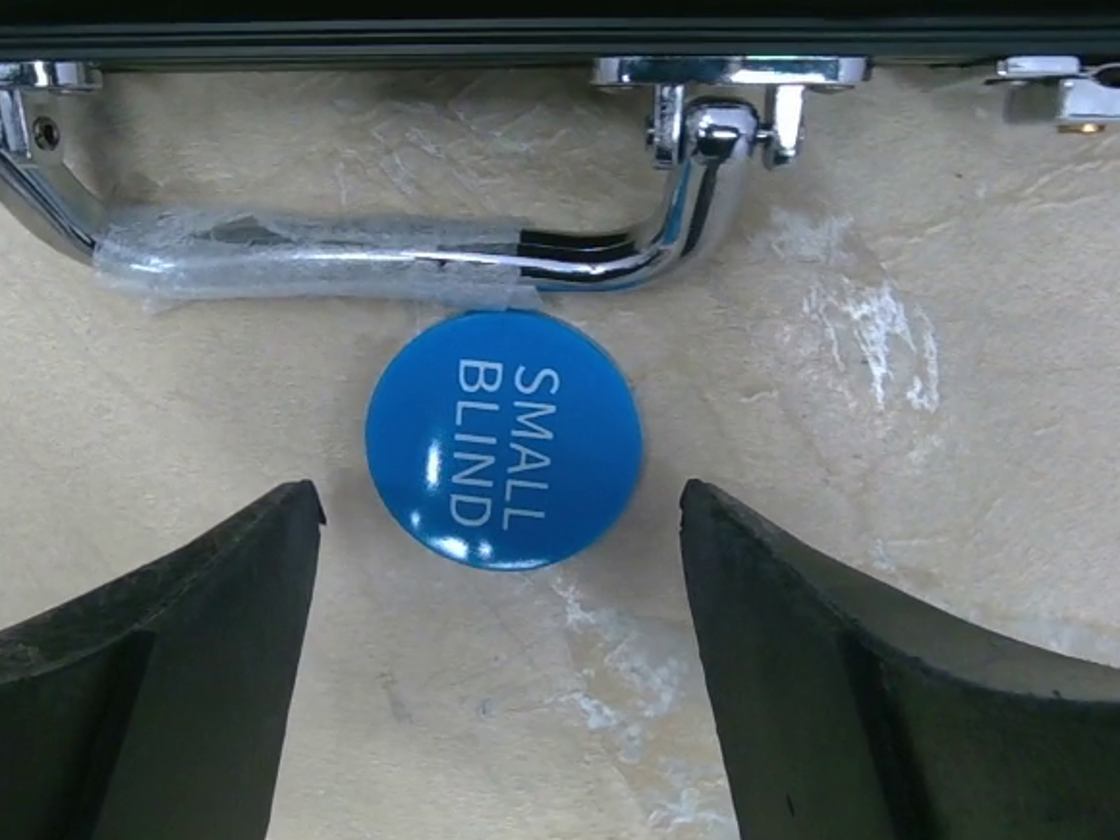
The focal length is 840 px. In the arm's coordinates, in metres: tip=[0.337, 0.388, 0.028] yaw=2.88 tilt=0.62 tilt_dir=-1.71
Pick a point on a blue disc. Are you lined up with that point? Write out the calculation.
Blue disc: pixel (503, 427)
Spot straight below the gripper: (497, 531)
Gap right in the image ~ 0.001 m
Gap up in the image ~ 0.020 m
Image right, in the arm's axes = (cos(yaw), sin(yaw)) = (cos(2.88), sin(2.88)) = (-0.966, 0.259)
Image up, in the arm's axes = (-sin(yaw), cos(yaw)) = (-0.259, -0.966)
Move = gap right * image right + gap up * image up = 0.001 * (-0.966, 0.259) + 0.020 * (-0.259, -0.966) = (-0.006, -0.019) m
Goal = tip + move = (0.337, 0.388) + (-0.006, -0.019) = (0.331, 0.369) m
Length of the move = sqrt((-0.006)**2 + (-0.019)**2) = 0.01992 m
Lined up (within 0.02 m)? 0.01992 < 0.02, so yes
